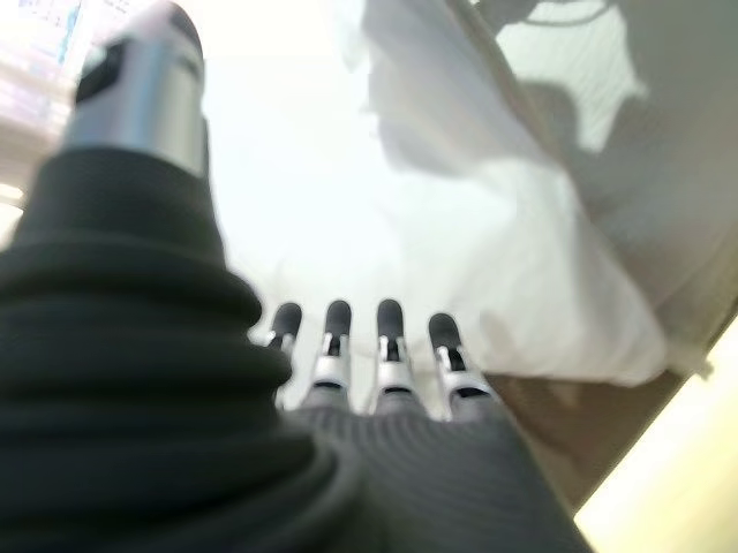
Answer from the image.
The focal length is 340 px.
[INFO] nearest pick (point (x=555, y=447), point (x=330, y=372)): point (x=330, y=372)
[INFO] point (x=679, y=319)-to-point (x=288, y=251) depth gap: 13.6 centimetres
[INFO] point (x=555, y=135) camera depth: 29.2 centimetres
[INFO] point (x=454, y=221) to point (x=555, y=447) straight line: 32.7 centimetres
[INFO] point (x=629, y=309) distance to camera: 27.8 centimetres
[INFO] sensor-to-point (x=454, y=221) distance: 26.6 centimetres
